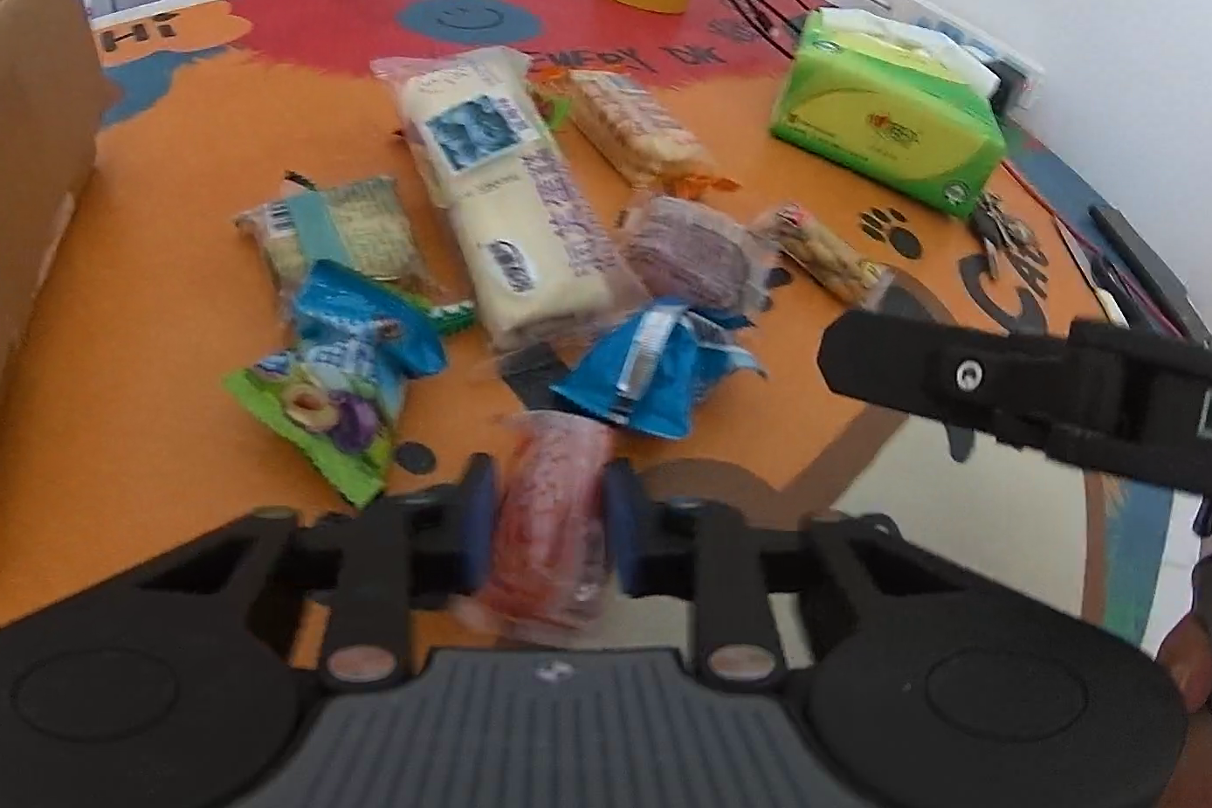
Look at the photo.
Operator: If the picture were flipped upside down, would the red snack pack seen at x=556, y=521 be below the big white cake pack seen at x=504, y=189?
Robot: no
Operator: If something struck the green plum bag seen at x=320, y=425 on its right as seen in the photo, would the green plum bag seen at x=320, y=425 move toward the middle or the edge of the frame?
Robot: the edge
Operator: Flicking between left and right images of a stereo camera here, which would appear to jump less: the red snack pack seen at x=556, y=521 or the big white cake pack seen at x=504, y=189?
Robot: the big white cake pack
